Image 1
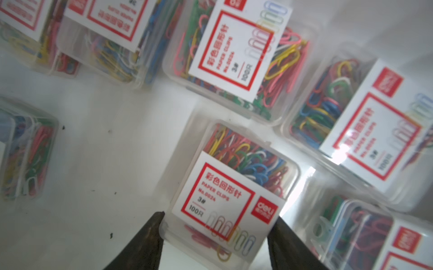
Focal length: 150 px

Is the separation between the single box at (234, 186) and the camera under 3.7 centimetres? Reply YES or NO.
NO
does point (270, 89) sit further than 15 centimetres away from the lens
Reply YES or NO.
NO
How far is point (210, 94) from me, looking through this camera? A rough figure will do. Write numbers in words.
Eight centimetres
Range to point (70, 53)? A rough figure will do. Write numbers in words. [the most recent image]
Nine centimetres
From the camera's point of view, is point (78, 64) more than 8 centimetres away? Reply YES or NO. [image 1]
YES
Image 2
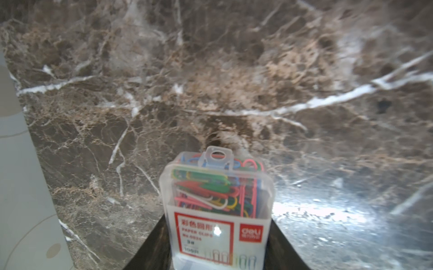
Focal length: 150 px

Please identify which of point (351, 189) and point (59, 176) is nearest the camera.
Point (351, 189)
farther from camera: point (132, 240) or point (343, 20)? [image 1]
Point (343, 20)
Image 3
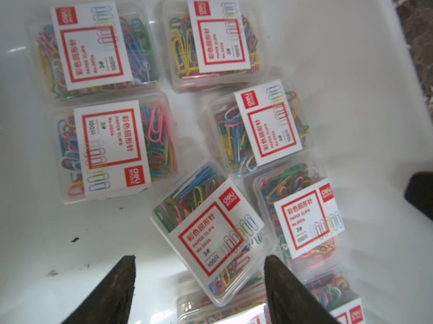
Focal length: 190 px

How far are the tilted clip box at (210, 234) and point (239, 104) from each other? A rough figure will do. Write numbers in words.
Eight centimetres
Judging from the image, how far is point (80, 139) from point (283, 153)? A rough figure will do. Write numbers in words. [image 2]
Nineteen centimetres
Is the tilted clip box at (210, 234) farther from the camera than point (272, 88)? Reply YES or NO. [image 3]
NO
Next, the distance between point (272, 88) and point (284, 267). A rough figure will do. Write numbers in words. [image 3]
Ten centimetres
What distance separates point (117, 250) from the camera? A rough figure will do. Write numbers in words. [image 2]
Eighteen centimetres
